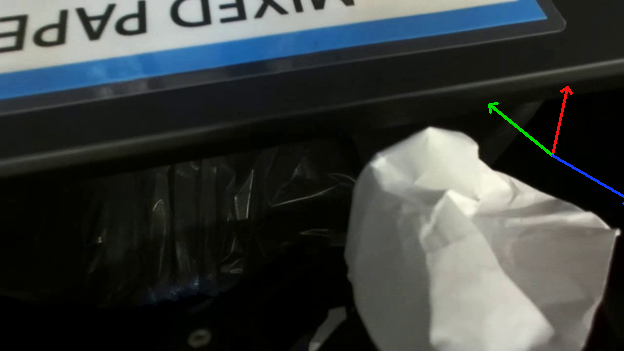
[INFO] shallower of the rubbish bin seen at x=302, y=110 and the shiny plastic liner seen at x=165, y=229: the rubbish bin
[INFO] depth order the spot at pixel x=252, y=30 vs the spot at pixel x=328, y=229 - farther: the spot at pixel x=328, y=229
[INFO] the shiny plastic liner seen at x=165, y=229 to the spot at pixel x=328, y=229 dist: 218 mm
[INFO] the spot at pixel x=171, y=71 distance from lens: 126 mm
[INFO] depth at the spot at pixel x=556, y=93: 142 mm
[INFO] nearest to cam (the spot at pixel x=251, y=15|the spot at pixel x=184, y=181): the spot at pixel x=251, y=15
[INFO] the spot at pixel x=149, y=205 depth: 466 mm
